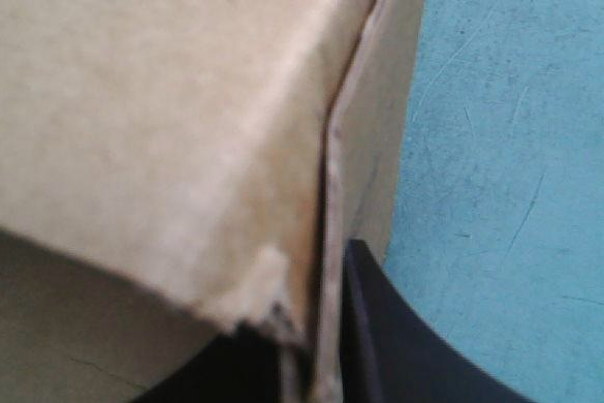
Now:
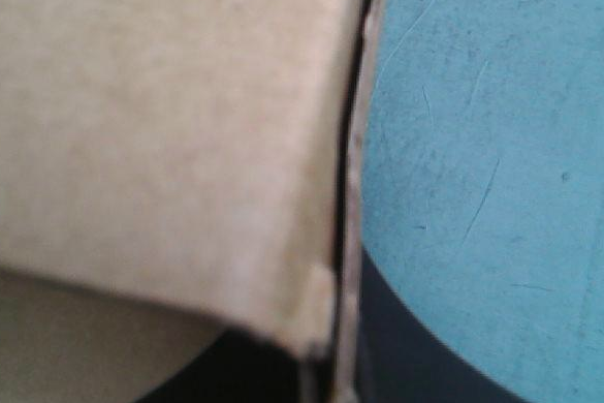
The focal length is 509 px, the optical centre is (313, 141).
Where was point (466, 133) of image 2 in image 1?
[508, 149]
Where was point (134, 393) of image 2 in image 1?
[173, 367]
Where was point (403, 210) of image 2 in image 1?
[446, 218]
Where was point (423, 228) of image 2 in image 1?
[467, 237]
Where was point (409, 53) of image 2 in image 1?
[451, 78]
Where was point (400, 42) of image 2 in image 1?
[442, 69]
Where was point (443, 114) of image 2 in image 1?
[485, 131]
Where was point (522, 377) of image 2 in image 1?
[577, 395]
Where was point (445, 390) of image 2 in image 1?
on the gripper
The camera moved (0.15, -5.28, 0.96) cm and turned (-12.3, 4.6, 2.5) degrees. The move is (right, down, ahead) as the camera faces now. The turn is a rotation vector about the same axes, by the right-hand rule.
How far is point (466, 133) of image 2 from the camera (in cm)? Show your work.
In image 1: (508, 149)
Lens distortion: small
Corrected for the turn = (508, 149) rotated by (12.3, -4.6, -2.5) degrees = (464, 32)
Disparity in y = 32 − 133 = -101 px
Pixels from centre = 32 − 141 = -109 px
Depth = (focal length × move down − pixels from centre × move ahead) / disparity = (509 × (-5.28) − (-109) × 0.96) / (-101) = (-2687.52 − (-104.64)) / (-101) = -2582.88 / (-101) = 25.6 cm
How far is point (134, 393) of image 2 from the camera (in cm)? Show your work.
In image 1: (173, 367)
Lens distortion: small
Corrected for the turn = (173, 367) rotated by (12.3, -4.6, -2.5) degrees = (147, 256)
Disparity in y = 256 − 393 = -137 px
Pixels from centre = 256 − 141 = 115 px
Depth = (focal length × move down − pixels from centre × move ahead) / disparity = (509 × (-5.28) − 115 × 0.96) / (-137) = (-2687.52 − 110.4) / (-137) = -2797.92 / (-137) = 20.4 cm
